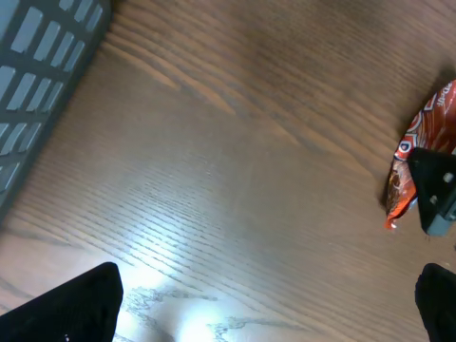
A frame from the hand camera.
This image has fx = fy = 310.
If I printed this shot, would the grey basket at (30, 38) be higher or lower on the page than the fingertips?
higher
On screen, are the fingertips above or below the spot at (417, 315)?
above
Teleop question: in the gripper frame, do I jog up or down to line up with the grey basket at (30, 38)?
up
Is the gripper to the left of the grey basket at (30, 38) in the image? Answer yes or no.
no
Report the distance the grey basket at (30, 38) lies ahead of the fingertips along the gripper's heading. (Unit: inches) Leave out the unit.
4.9
